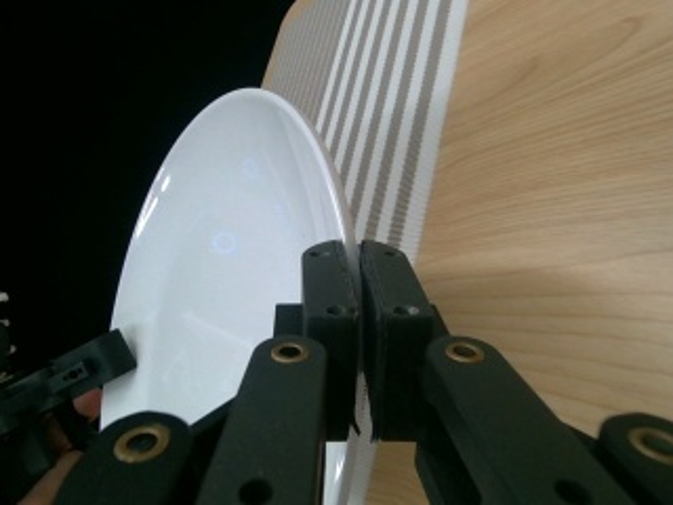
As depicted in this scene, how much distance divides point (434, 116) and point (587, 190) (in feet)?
0.36

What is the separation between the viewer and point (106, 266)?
102.5 cm

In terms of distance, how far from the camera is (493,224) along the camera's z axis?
20.8 cm

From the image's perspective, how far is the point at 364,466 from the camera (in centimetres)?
22.1

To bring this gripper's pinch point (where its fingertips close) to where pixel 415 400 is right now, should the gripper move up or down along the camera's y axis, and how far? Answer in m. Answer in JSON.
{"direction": "down", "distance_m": 0.018}

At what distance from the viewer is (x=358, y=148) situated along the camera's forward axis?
1.057 feet

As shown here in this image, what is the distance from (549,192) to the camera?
19.1cm

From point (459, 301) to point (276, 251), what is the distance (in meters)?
0.09

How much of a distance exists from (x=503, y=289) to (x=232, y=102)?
137mm

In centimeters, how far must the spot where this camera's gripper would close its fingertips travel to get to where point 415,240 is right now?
13.8

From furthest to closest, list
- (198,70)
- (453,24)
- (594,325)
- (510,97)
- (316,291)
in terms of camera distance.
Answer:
1. (198,70)
2. (453,24)
3. (510,97)
4. (594,325)
5. (316,291)

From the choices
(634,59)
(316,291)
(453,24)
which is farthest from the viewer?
(453,24)

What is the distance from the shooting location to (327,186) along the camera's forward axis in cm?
11.7

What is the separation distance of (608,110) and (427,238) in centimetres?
9.4

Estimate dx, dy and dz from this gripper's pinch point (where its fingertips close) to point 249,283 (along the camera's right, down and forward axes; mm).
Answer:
(-40, 7, 82)

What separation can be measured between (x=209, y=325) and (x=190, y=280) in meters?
0.03

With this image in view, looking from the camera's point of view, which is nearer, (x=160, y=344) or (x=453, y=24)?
(x=160, y=344)

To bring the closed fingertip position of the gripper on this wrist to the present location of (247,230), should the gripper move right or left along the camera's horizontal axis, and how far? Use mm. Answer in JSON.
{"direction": "left", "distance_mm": 42}

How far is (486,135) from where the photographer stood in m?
0.23

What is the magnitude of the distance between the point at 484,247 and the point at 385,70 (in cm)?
17.7

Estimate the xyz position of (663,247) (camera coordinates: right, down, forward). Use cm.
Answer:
(10.4, -0.2, 15.1)

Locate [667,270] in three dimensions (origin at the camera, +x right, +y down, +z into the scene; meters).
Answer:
(0.104, 0.006, 0.148)

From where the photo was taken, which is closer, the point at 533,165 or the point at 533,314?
the point at 533,314

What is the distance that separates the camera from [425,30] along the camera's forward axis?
0.991 feet

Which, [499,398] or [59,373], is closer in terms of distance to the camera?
[499,398]

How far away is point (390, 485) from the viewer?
0.21 metres

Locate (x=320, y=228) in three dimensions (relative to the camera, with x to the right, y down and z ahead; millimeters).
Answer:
(-5, -8, 150)
